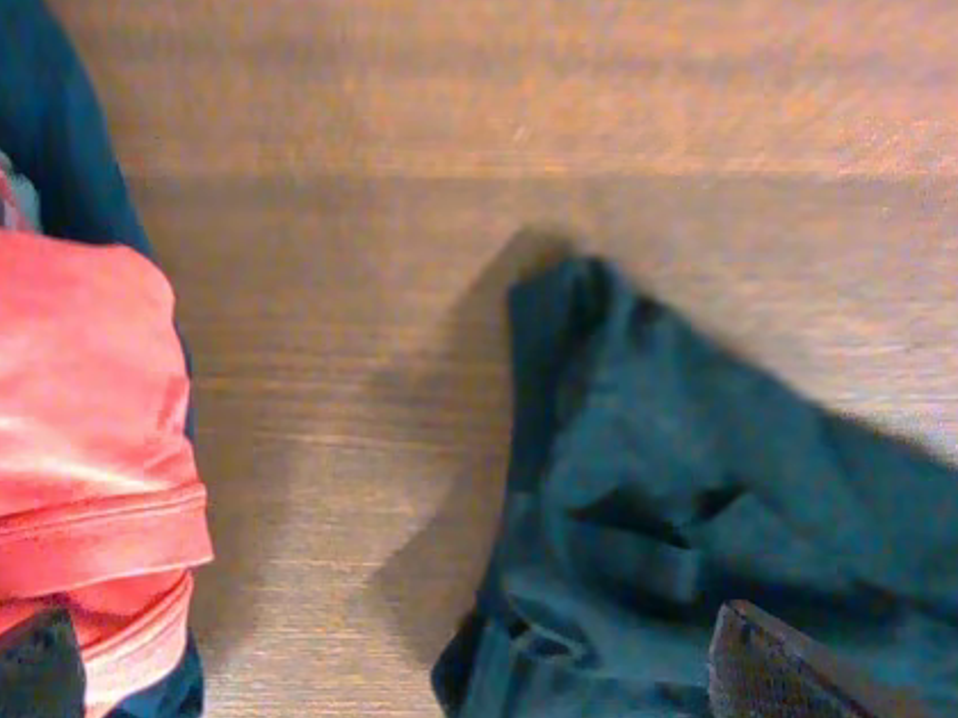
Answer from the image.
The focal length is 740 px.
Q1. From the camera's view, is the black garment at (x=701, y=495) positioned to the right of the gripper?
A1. yes

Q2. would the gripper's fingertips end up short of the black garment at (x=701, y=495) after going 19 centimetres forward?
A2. no

